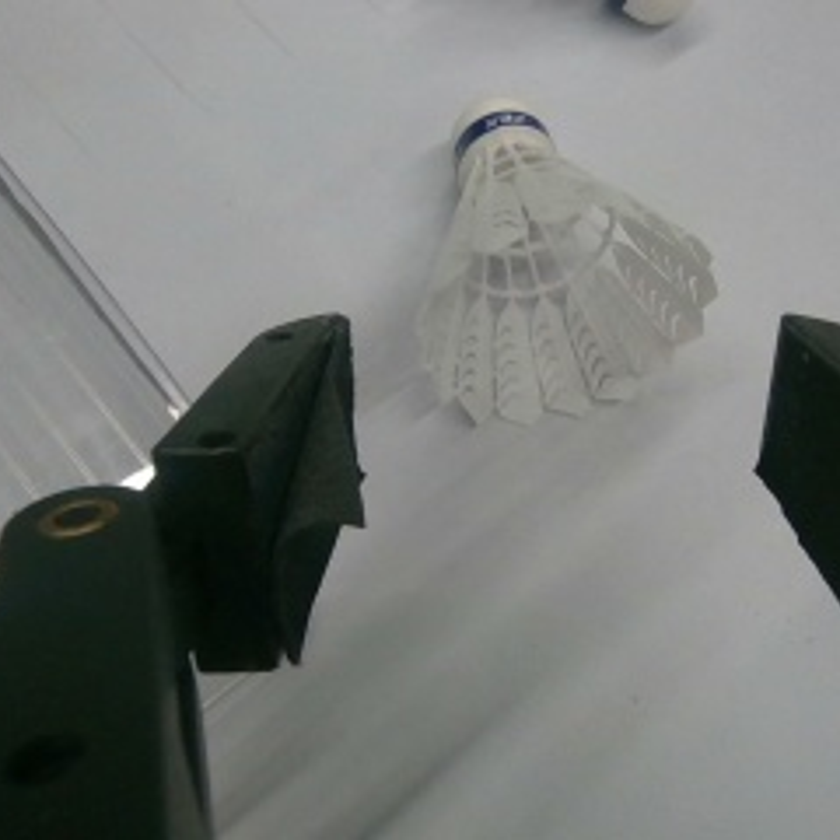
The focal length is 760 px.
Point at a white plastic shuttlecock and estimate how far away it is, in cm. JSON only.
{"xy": [572, 285], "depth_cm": 19.5}
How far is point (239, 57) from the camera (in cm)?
21.0
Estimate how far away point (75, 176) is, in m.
0.190
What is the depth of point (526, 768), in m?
0.157
